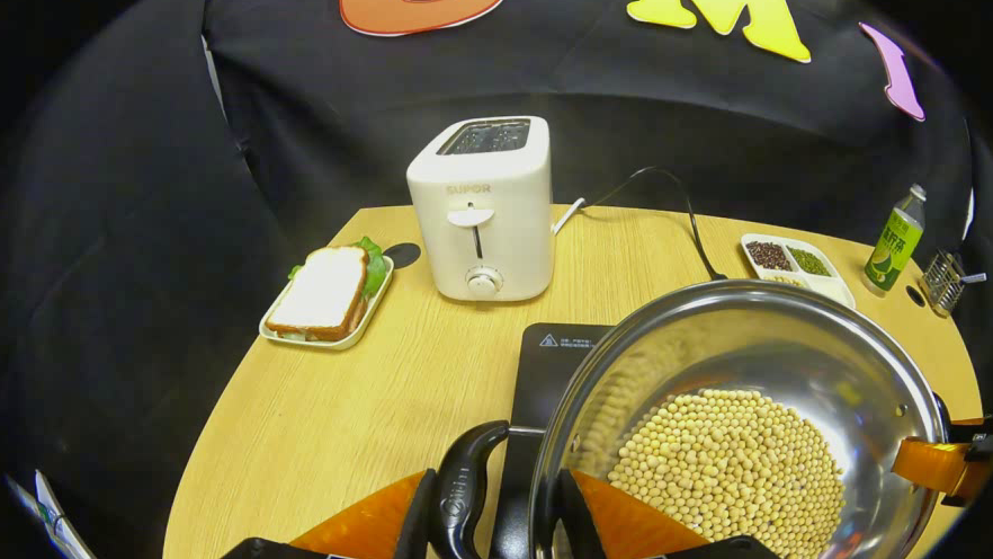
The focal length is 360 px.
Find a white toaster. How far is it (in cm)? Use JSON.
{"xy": [480, 175], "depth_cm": 24.7}
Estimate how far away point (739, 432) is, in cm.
17.3
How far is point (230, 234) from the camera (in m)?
0.480
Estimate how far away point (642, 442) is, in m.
0.180
